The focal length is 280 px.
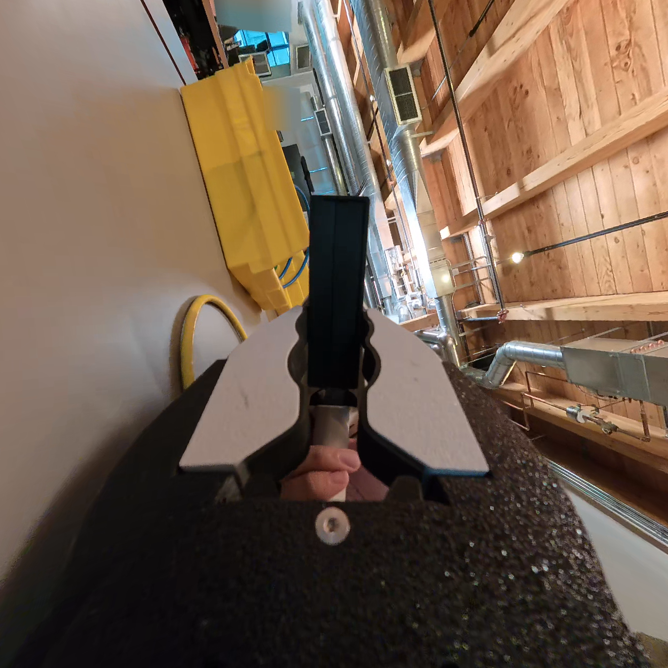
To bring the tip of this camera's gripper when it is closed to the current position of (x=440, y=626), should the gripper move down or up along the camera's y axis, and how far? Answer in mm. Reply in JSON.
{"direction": "down", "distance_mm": 51}

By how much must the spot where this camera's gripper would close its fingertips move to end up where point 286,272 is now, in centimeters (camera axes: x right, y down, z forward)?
(-8.9, -10.4, 38.1)

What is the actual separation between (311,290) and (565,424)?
3.88 metres

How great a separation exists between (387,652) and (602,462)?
433.6 cm

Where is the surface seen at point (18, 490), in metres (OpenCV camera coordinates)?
(-0.069, 0.034, 0.061)

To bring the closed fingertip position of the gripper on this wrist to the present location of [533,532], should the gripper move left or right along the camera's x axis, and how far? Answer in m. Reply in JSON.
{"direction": "right", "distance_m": 0.037}

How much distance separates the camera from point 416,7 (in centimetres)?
327.7

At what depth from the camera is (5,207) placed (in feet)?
0.26

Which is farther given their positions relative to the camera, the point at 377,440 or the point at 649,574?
the point at 649,574

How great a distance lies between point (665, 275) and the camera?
211.6cm

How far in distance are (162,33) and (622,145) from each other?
2.99 meters

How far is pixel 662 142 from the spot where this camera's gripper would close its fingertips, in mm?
3147

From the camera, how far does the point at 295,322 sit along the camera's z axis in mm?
112

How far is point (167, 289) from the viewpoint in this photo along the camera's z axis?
0.527 ft

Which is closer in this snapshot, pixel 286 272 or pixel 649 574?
pixel 286 272

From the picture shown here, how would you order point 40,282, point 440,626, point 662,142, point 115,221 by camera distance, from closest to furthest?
point 440,626, point 40,282, point 115,221, point 662,142

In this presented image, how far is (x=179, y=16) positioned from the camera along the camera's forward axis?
5.647ft

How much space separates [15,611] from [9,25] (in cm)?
18.0

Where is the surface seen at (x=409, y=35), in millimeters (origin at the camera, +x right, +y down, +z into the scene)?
(961, -3793, 3559)

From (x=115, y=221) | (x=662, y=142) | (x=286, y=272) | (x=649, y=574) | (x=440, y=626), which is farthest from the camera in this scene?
(x=649, y=574)

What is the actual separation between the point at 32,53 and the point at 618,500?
12.612ft

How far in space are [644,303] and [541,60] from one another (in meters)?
2.32

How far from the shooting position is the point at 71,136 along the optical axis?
11.6 cm

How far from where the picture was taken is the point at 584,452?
10.350ft

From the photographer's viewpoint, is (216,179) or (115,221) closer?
(115,221)

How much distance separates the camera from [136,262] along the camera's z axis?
137 millimetres

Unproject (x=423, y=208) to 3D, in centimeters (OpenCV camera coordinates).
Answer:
(120.9, -169.3, 378.2)
